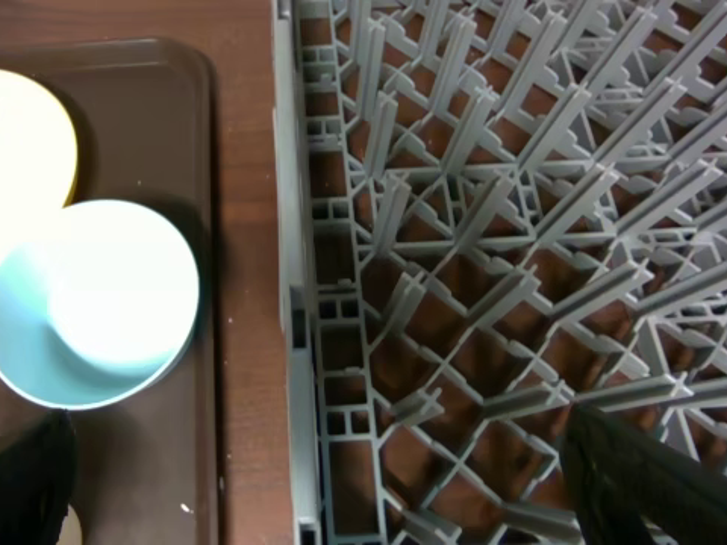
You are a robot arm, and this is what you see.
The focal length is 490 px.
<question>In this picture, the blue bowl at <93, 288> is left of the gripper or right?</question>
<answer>left</answer>
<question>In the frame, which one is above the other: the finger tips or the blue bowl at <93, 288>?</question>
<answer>the blue bowl at <93, 288></answer>
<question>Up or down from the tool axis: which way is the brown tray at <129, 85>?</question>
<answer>up</answer>
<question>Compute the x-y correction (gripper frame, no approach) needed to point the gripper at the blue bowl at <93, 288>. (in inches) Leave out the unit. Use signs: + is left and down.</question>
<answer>[5.4, 2.6]</answer>
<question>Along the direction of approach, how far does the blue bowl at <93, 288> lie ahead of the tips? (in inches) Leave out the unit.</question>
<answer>7.9</answer>
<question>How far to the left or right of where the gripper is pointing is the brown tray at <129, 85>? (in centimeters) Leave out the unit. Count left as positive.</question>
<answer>14.1</answer>
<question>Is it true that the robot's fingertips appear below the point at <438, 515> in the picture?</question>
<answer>no</answer>
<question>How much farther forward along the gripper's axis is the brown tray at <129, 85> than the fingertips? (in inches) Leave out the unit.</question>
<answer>13.0</answer>
